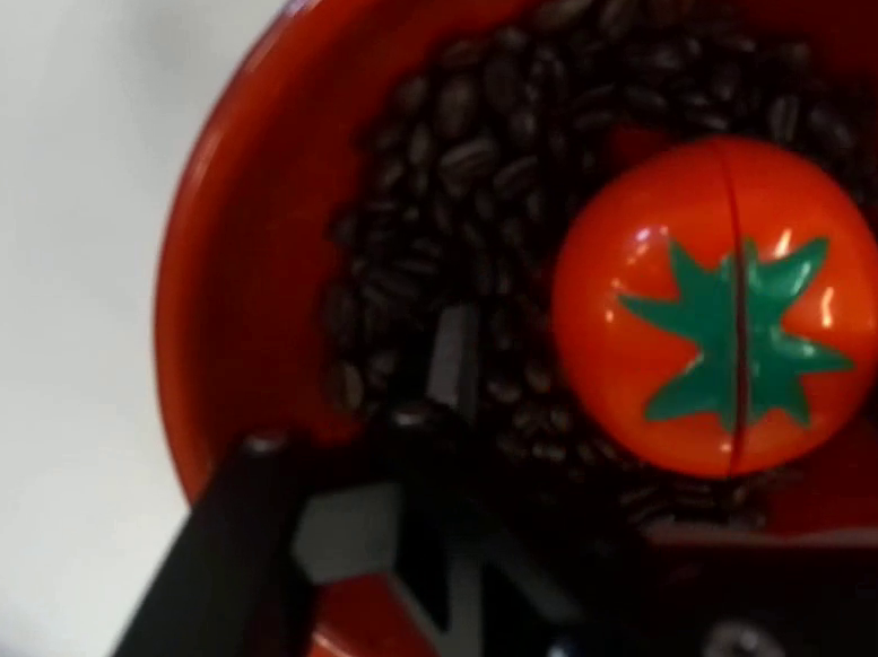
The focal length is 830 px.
**In the real world, how wide is the glossy orange-red tomato at column 722, row 288?**
5.4 cm or so.

